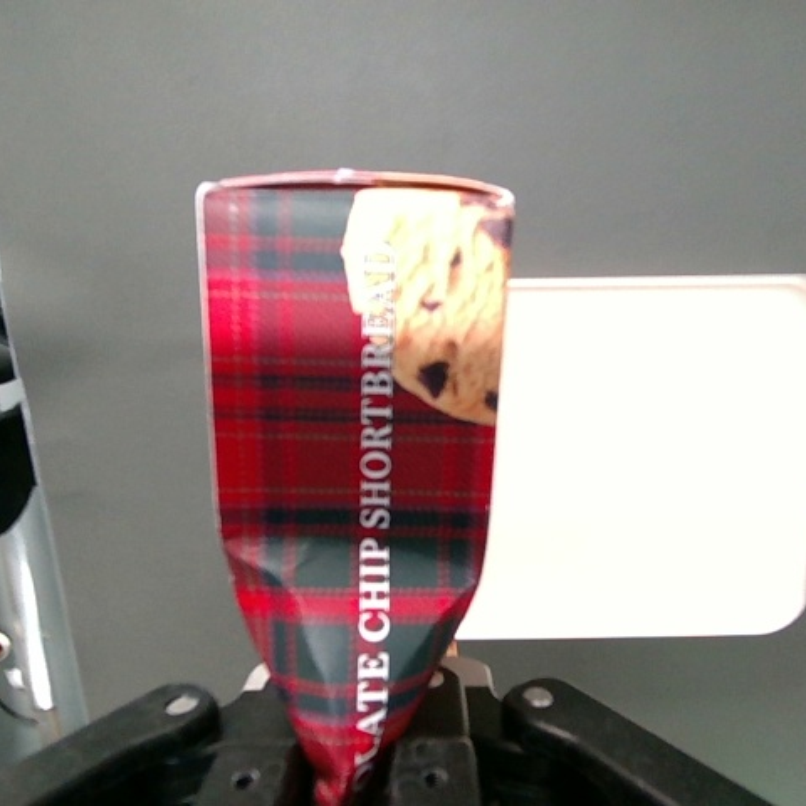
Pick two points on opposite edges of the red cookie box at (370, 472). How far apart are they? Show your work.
Real size ~ 7.8 cm
Edge pixels: (352, 172), (388, 742)
Size in pixels = sqrt((388 - 352)**2 + (742 - 172)**2) = 571 px
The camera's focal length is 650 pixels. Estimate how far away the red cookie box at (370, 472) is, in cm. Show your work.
Depth = focal length * real size / size in pixels = 650 * 7.8 / 571 = 8.9 cm
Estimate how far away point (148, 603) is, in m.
0.507
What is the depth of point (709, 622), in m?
0.504
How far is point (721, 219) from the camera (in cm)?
43.7
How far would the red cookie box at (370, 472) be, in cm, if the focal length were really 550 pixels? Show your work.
Depth = focal length * real size / size in pixels = 550 * 7.8 / 571 = 7.5 cm
